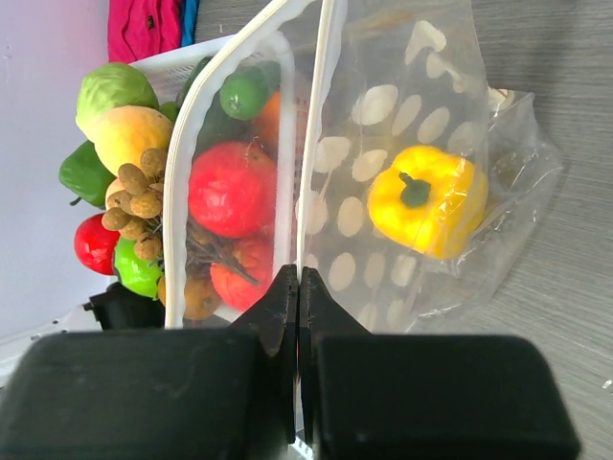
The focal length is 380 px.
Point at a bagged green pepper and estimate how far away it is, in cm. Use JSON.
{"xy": [83, 174], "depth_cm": 44.9}
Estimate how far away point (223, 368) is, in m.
0.033
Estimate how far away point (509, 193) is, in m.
0.283
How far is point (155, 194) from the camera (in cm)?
30.3
